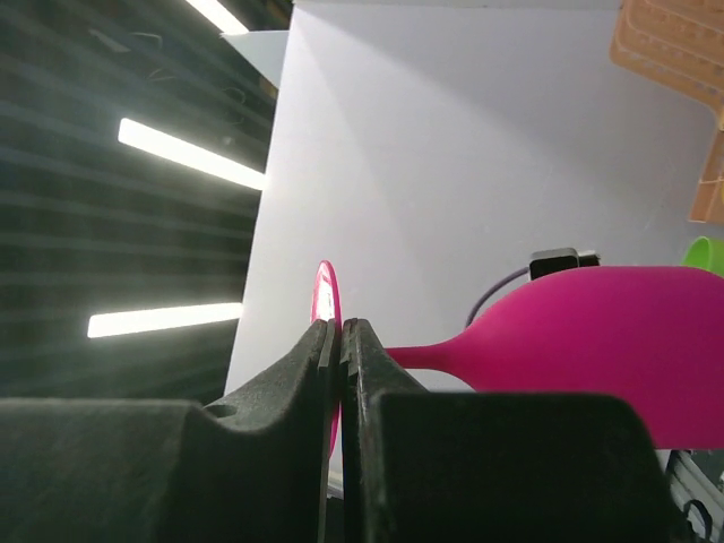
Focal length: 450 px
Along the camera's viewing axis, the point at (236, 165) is 253.3 centimeters out.
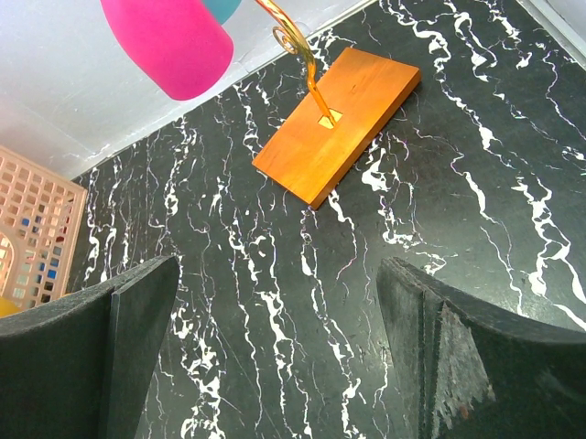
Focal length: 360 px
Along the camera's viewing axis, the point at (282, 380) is 37.7 centimeters out.
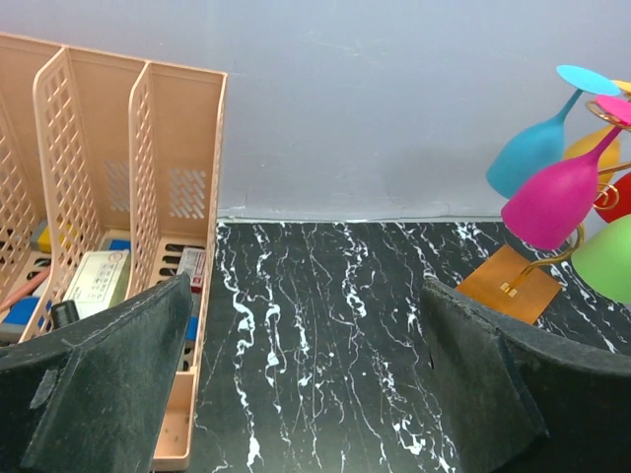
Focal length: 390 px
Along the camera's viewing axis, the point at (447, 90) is 61.3 centimeters out.
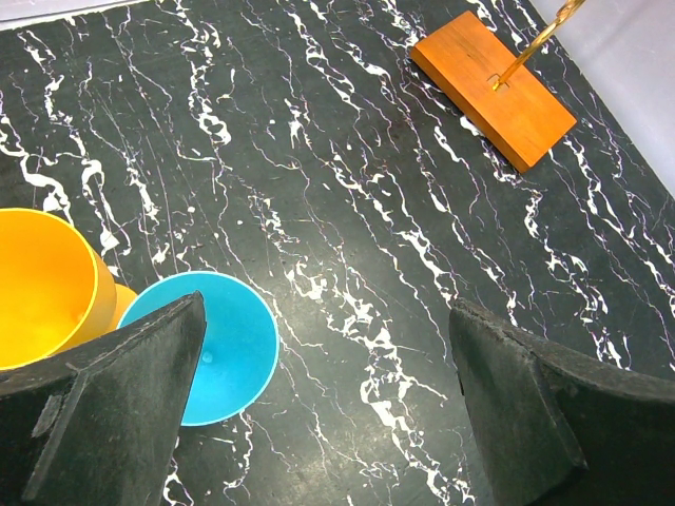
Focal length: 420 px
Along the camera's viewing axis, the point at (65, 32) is 43.3 centimeters out.
